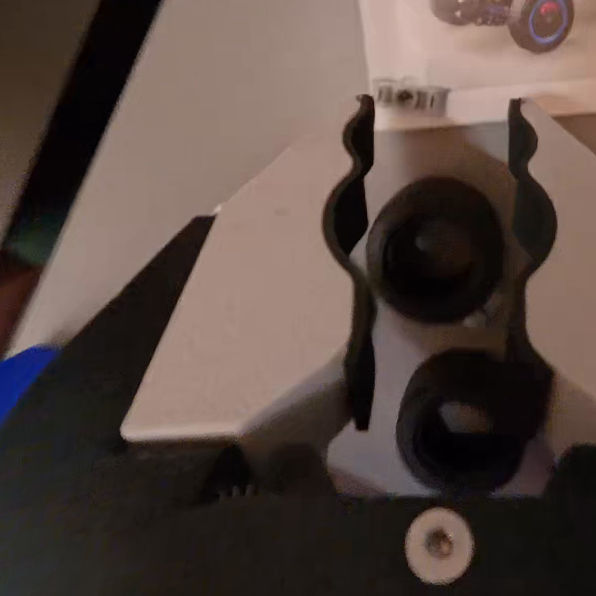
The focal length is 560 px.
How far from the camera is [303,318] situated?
0.082m

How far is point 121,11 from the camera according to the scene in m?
0.193

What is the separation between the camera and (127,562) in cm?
6.2

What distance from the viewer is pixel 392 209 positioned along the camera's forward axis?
0.165 metres

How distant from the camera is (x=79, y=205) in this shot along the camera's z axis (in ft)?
0.752

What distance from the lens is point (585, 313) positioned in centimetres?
7.3

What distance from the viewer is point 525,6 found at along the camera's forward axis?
0.462ft
